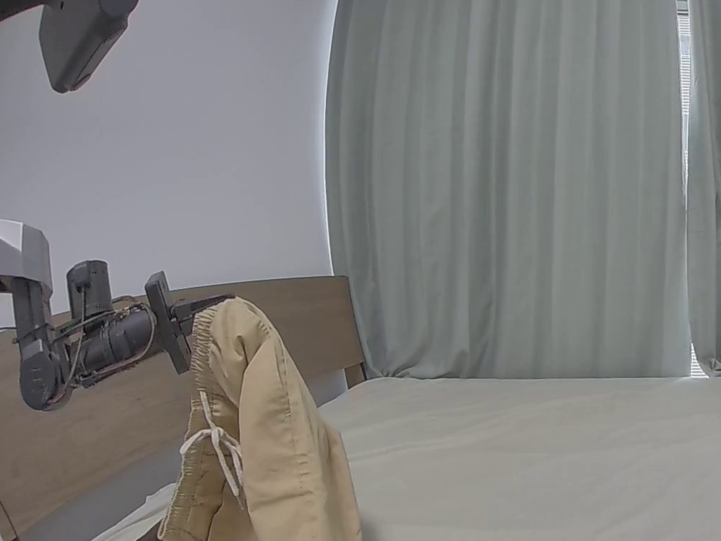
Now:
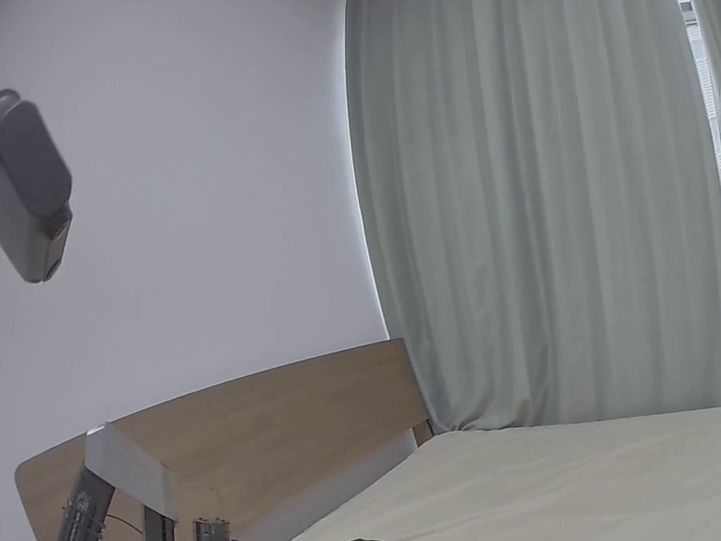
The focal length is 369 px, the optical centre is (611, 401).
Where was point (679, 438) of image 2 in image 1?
[610, 398]
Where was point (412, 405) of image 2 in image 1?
[348, 345]
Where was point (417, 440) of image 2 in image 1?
[348, 381]
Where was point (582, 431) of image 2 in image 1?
[516, 385]
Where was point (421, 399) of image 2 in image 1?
[357, 340]
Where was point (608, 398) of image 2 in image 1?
[546, 358]
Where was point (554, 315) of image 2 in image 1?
[503, 270]
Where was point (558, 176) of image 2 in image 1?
[527, 135]
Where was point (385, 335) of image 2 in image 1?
[330, 270]
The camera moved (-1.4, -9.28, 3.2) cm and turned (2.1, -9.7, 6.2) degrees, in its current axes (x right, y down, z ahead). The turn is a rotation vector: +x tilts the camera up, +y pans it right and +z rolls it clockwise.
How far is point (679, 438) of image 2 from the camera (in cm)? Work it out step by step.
Match in image 1: (610, 398)
Lens distortion: small
With the camera's turn undone = (610, 398) rotated by (-2.1, 9.7, -6.2) degrees = (673, 408)
Parallax in y = 408 - 438 = -30 px
Pixels from centre = 408 - 401 = 7 px
Depth = (focal length * move down - pixels from centre * move ahead) / parallax = (369 * (-9.28) - 7 * 3.2) / (-30) = (-3424.32 - 22.4) / (-30) = -3446.72 / (-30) = 114.9 cm
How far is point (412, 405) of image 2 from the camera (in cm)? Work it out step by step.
Match in image 1: (348, 345)
Lens distortion: too large to triangulate
Depth by eye: about 150.7 cm
